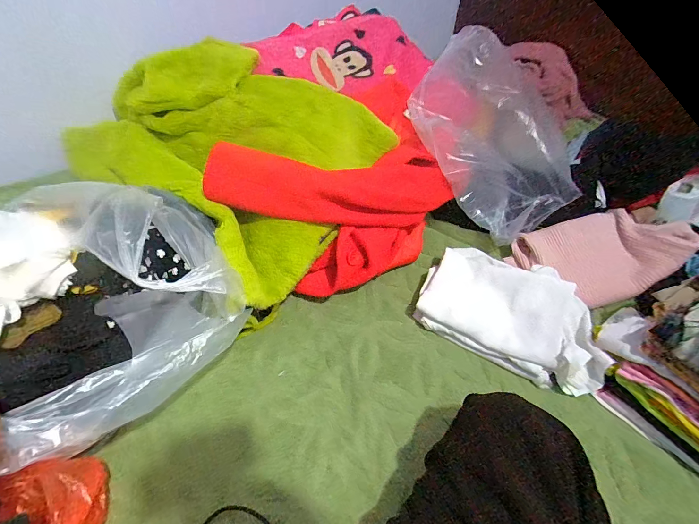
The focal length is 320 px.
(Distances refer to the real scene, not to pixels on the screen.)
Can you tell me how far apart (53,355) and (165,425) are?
0.188 m

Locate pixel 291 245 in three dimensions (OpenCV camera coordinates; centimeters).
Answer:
(-10.0, -2.9, 55.7)

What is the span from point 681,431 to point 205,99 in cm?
98.3

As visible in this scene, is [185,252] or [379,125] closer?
[185,252]

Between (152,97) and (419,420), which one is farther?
(152,97)

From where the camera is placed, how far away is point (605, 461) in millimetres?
477

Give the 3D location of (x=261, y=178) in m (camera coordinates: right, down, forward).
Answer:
(-0.151, -0.143, 0.555)

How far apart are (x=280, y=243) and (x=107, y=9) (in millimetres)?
998

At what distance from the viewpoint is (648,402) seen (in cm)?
47.1

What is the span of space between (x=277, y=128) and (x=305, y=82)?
0.103 m

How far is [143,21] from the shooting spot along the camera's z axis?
3.393 feet

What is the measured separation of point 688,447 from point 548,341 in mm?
211

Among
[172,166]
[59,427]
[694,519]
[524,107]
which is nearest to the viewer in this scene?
[59,427]

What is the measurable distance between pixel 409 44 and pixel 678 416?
0.902m

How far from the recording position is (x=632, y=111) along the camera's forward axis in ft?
2.109

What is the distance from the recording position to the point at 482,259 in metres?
0.656

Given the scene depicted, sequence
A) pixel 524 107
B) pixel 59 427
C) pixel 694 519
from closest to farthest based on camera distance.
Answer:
pixel 59 427 < pixel 694 519 < pixel 524 107

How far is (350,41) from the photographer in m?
0.829

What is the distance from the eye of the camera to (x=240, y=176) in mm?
562

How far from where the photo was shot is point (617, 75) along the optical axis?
2.428 feet

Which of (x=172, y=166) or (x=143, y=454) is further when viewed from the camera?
(x=172, y=166)

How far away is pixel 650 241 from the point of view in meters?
0.628

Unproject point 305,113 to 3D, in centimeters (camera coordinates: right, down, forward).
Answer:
(-8.0, -27.2, 59.0)
